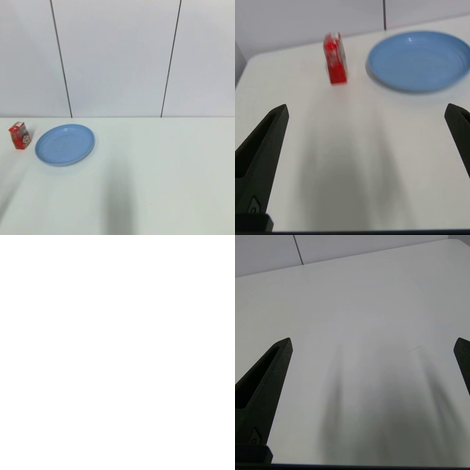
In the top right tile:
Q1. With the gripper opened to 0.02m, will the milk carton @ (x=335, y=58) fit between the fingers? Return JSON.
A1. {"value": false}

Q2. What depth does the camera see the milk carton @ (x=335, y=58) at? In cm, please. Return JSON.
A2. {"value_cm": 38.3}

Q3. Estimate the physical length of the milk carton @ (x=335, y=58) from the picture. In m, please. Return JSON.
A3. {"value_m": 0.095}

